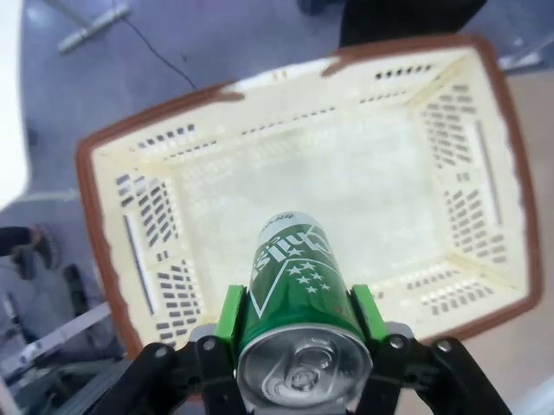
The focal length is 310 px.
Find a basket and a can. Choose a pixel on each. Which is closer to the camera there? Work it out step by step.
Basket: pixel (389, 140), depth ≈ 41.1 cm
Can: pixel (305, 358), depth ≈ 10.1 cm
Depths: 10.1 < 41.1
Closer: can
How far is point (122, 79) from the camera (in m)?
1.315
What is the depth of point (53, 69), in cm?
133.8
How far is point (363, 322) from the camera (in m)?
0.114
